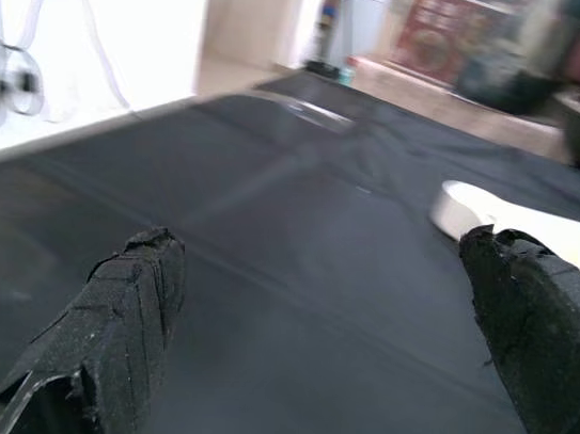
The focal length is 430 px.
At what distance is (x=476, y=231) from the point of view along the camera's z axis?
105 millimetres

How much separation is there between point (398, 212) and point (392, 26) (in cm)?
80.3

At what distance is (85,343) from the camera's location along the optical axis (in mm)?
63

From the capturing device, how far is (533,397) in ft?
0.252

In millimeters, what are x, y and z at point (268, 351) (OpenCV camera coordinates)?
(-11, 73, 238)

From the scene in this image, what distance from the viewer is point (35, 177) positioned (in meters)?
0.315

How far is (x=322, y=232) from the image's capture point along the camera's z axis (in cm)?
34.9

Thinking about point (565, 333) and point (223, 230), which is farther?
point (223, 230)

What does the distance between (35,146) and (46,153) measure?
0.013 m

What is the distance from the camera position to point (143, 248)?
91 mm

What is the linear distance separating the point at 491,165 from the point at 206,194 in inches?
16.82

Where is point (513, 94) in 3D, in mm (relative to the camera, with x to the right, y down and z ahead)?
(501, -276, 964)

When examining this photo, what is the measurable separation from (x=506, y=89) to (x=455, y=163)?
1.726ft

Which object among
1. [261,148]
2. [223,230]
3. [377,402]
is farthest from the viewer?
[261,148]

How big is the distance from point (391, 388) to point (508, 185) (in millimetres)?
404

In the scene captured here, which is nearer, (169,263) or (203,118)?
(169,263)

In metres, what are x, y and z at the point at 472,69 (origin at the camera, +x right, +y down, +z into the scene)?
(0.413, -0.333, 0.969)

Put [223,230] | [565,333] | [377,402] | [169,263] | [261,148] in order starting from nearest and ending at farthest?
[565,333]
[169,263]
[377,402]
[223,230]
[261,148]

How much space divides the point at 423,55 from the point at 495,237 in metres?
1.046

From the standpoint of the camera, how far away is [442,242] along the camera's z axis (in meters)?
0.385

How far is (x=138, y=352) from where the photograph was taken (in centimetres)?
7.5

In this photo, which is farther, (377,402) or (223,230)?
(223,230)

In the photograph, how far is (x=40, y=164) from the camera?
331 mm
